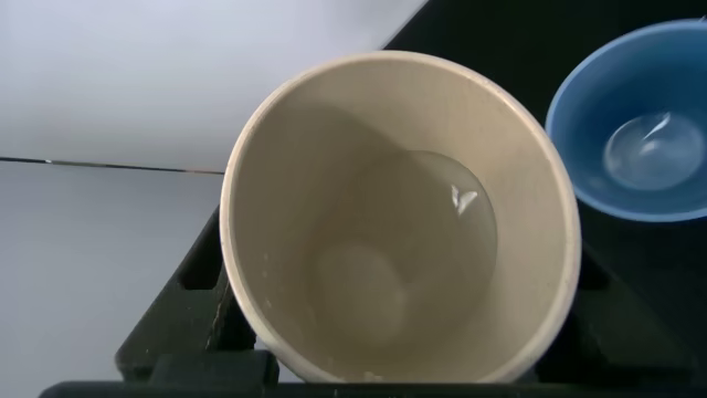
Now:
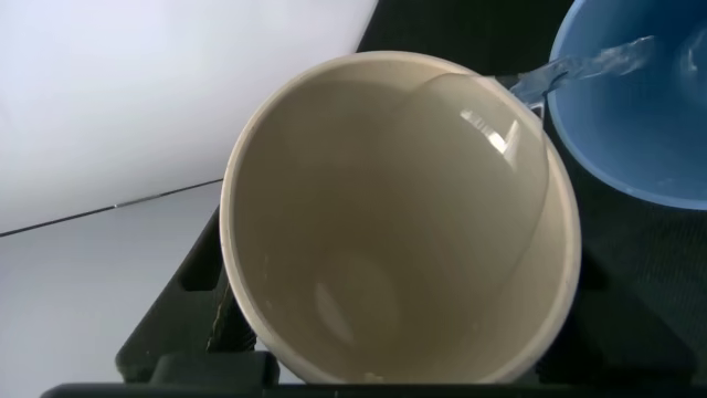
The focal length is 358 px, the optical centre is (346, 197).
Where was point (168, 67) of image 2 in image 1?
[184, 36]
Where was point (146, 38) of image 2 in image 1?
[180, 0]
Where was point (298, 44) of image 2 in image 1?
[304, 62]
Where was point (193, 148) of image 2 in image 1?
[164, 126]
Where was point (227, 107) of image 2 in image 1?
[216, 96]
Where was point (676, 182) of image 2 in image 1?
[622, 205]
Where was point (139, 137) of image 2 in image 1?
[117, 94]
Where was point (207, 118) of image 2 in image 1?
[193, 100]
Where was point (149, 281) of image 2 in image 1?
[68, 250]
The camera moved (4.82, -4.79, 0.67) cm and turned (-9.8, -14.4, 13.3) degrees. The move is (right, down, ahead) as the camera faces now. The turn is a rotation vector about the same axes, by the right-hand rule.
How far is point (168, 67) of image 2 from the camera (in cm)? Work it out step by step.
In image 1: (184, 36)
Lens distortion: small
Corrected for the turn = (184, 36) rotated by (9.8, 14.4, -13.3) degrees = (236, 8)
Parallax in x = 236 − 168 = 68 px
Pixels from centre = 236 − 346 = -110 px
Depth = (focal length × move right − pixels from centre × move ahead) ÷ parallax = (358 × 4.82 − (-110) × 0.67) ÷ 68 = (1725.56 − (-73.7)) ÷ 68 = 1799.26 ÷ 68 = 26.5 cm
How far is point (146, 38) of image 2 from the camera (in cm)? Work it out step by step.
In image 1: (180, 0)
Lens distortion: small
Corrected for the turn = (180, 0) rotated by (9.8, 14.4, -13.3) degrees = (222, -28)
Parallax in x = 222 − 146 = 76 px
Pixels from centre = 222 − 346 = -124 px
Depth = (focal length × move right − pixels from centre × move ahead) ÷ parallax = (358 × 4.82 − (-124) × 0.67) ÷ 76 = (1725.56 − (-83.08)) ÷ 76 = 1808.64 ÷ 76 = 23.8 cm
